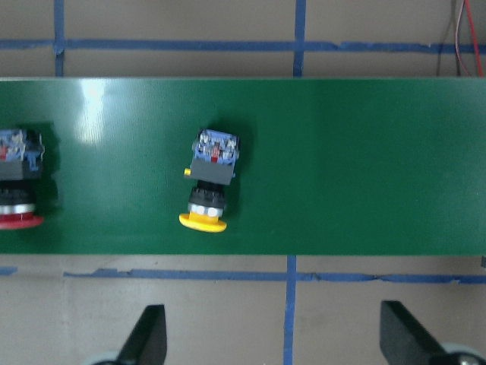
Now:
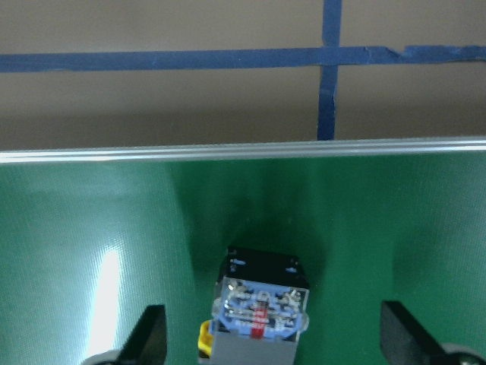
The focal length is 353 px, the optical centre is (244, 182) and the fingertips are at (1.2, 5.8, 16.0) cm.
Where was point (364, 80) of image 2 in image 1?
[318, 60]
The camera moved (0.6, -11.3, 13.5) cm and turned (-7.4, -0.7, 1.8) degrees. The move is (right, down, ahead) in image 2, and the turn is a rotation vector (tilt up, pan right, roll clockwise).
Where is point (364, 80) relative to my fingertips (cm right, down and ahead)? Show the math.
Match in image 1: (318, 60)
Lens distortion: small
With the camera's turn undone = (318, 60) rotated by (7.4, 0.7, -1.8) degrees = (322, 3)
Shift in y = 3 - 80 = -77 px
Pixels from centre = 3 - 182 = -179 px
Depth = (focal length × move down - pixels from centre × move ahead) / shift = (353 × (-11.3) - (-179) × 13.5) / (-77) = (-3988.9 - (-2416.5)) / (-77) = -1572.4 / (-77) = 20.4 cm
Right of the camera = (x - centre x) × depth / focal length = (364 - 244) × 20.4 / 353 = 6.9 cm
Down from the camera = (y - centre y) × depth / focal length = (80 - 182) × 20.4 / 353 = -5.9 cm
From the fingertips = (right, down, depth) - fingertips = (6.9, -5.9, 20.4) - (1.2, 5.8, 16.0) = (5.7, -11.7, 4.4) cm
Is that point where the fingertips would close? no
